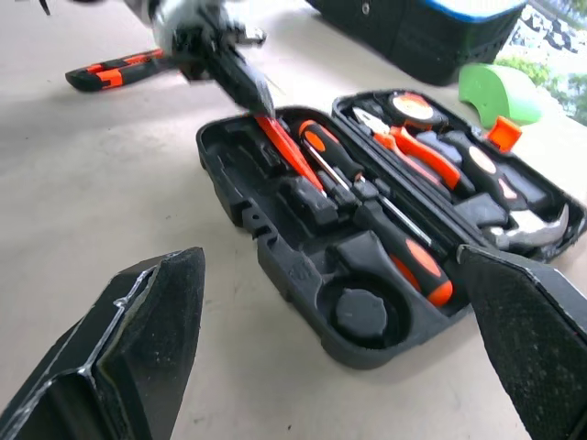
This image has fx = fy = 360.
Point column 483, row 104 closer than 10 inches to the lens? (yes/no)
no
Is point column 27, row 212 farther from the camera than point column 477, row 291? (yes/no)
yes
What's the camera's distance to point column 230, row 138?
12.7 inches
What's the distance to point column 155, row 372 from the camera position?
2.6 inches
